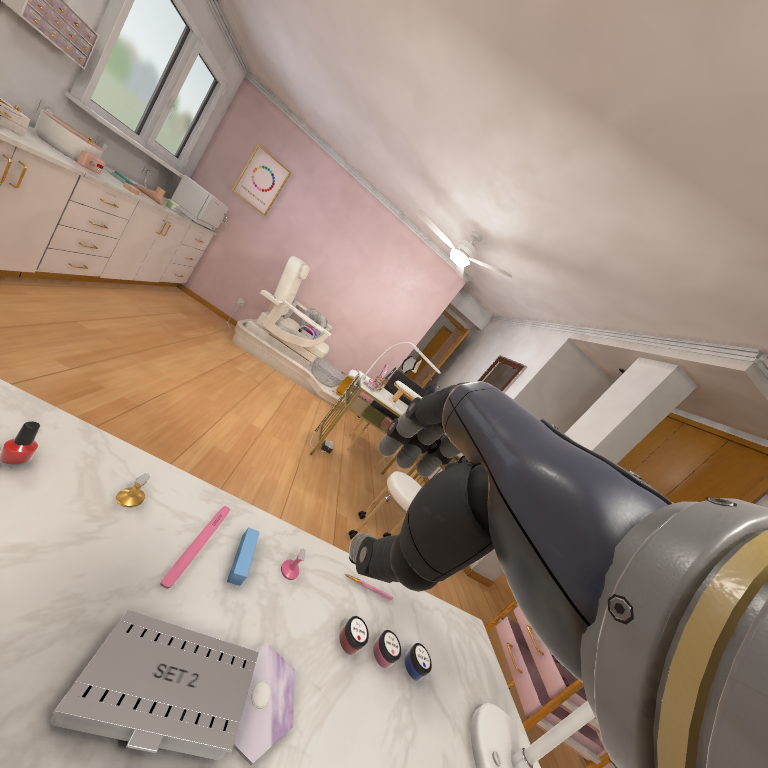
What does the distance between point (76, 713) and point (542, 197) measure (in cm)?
244.8

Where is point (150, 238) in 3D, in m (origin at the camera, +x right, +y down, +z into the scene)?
(-2.171, -1.353, 2.599)

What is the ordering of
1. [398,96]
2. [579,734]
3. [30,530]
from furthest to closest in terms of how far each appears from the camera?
[398,96] → [579,734] → [30,530]

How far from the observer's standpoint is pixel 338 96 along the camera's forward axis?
2.291 meters

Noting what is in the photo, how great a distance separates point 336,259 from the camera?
144.34 inches

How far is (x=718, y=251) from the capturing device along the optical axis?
50.91 inches

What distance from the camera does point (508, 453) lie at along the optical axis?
0.086 meters

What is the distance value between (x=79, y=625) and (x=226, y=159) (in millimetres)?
4357

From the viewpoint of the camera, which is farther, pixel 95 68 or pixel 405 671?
pixel 95 68

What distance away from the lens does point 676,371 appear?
2059 mm

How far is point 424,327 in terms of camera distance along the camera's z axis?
4040 mm

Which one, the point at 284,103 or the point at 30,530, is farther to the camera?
the point at 284,103

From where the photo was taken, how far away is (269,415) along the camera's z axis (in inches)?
98.96

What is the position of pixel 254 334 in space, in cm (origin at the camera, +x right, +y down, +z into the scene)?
(-151.8, -58.0, 327.6)

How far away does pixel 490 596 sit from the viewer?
2426 mm

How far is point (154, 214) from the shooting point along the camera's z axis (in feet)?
8.096

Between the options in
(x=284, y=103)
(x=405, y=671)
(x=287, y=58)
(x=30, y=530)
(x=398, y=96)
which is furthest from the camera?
(x=284, y=103)

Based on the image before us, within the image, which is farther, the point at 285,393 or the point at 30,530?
the point at 285,393

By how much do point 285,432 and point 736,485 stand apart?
3.540m

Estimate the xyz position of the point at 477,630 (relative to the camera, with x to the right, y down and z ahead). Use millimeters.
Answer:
(261, 689, 781)

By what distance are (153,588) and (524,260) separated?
3.008m

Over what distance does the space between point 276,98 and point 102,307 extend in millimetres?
2894

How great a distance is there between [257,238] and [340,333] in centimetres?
154.3
